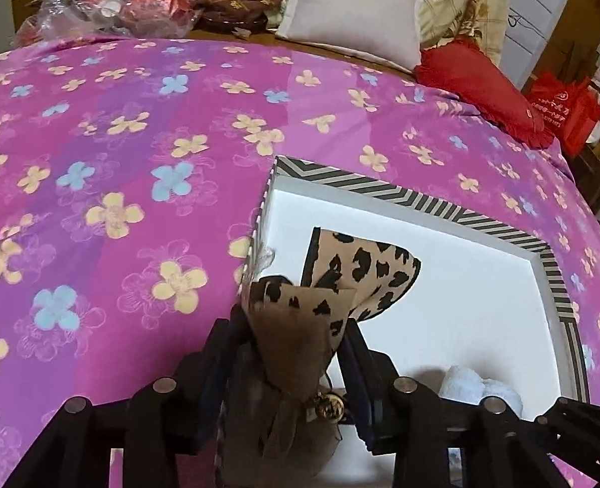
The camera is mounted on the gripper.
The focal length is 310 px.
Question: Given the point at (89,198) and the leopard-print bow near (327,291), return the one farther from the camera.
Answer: The point at (89,198)

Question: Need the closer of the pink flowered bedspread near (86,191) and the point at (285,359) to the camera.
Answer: The point at (285,359)

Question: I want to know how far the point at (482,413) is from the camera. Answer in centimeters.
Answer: Approximately 6.2 centimeters

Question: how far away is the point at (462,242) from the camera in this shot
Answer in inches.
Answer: Approximately 11.1 inches

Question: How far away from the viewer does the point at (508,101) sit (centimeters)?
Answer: Approximately 57.9 centimeters

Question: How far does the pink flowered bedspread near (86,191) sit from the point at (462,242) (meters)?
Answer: Approximately 0.356 meters

